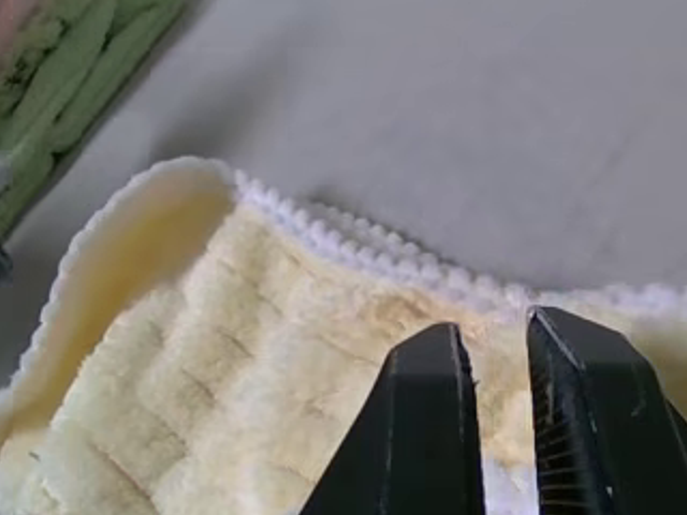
- Using depth, how far is the point at 494,228 from the towel @ 187,419?
(A) 2 centimeters
(B) 8 centimeters
(C) 1 centimeter
(D) 4 centimeters
- (B) 8 centimeters
- Does the towel @ 187,419 lie farther from the camera than the point at 78,106?
(A) No
(B) Yes
- (A) No
- Determine whether the point at 288,166 is positioned farther from the camera than the point at 396,239.
(A) Yes
(B) No
- (A) Yes
